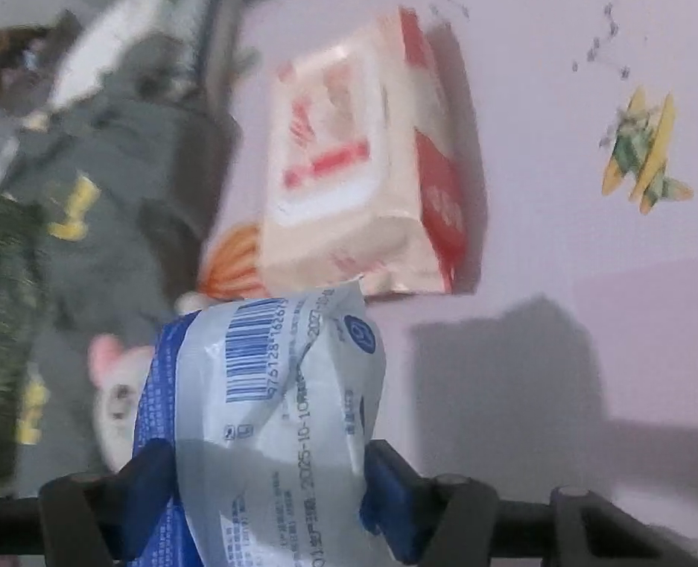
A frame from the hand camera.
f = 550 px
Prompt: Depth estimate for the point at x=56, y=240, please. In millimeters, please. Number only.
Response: 450

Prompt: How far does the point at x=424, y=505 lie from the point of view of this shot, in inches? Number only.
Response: 3.6

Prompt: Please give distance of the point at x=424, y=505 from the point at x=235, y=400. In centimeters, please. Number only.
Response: 5.5

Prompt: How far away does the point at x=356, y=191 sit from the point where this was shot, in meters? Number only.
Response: 0.280

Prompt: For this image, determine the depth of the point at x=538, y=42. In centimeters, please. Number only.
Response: 30.5

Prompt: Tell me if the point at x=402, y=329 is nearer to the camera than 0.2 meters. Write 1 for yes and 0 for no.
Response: 0

